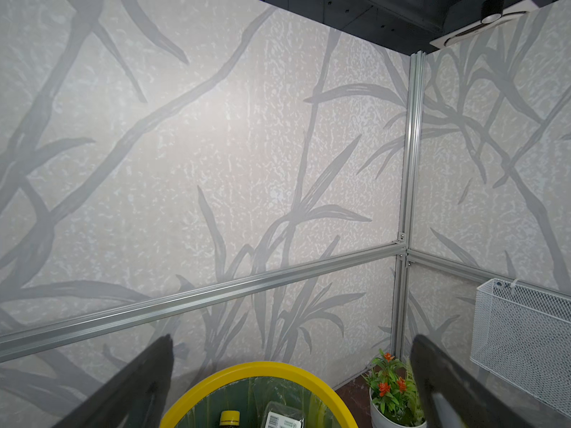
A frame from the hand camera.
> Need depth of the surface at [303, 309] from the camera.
66.2cm
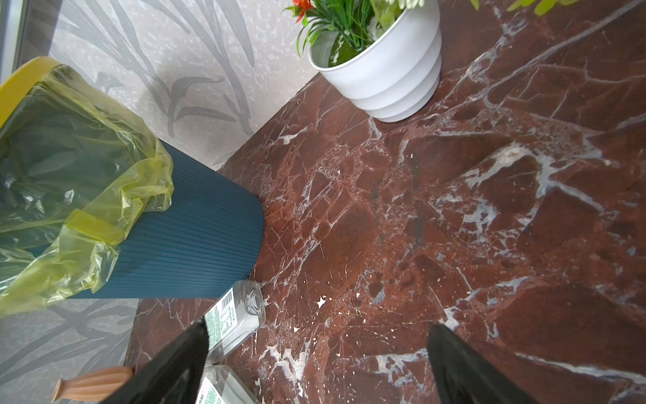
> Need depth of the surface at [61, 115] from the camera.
21.0cm
